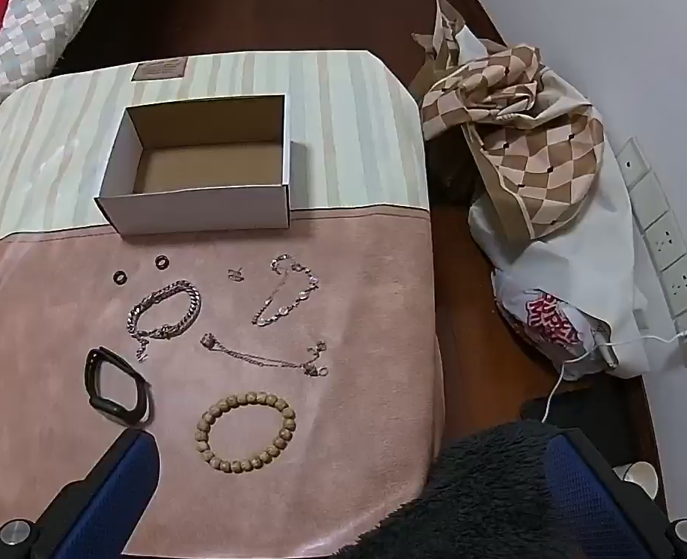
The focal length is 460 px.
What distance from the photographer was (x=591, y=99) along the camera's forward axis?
0.871m

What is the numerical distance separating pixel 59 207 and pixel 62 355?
7.02 inches

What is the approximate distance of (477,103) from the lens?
809 millimetres

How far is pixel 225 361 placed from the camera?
0.393 metres

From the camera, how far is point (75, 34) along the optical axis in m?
0.693

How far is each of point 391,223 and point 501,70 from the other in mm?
533

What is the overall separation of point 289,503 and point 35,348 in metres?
0.289

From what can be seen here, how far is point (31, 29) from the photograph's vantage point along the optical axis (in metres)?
0.595

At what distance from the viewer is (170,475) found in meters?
0.346

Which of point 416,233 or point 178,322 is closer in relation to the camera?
point 178,322

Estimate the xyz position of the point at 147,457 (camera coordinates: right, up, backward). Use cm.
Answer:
(-4.7, -4.2, -9.7)

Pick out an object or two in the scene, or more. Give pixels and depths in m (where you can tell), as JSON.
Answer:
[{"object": "empty white cardboard box", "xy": [199, 210], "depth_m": 0.413}, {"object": "chunky silver chain bracelet", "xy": [165, 309]}, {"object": "thin linked bracelet", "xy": [286, 288]}, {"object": "fine necklace", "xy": [266, 356]}, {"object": "wooden bead bracelet", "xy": [248, 433]}, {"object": "black band", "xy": [116, 382]}]

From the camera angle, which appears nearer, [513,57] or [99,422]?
[99,422]

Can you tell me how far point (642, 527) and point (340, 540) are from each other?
325mm

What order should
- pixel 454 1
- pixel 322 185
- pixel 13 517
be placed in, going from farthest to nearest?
pixel 454 1 → pixel 322 185 → pixel 13 517

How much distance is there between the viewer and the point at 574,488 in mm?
87

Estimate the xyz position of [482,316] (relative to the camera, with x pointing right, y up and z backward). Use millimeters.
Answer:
(283, -74, -911)

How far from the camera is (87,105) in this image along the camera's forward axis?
1.710ft
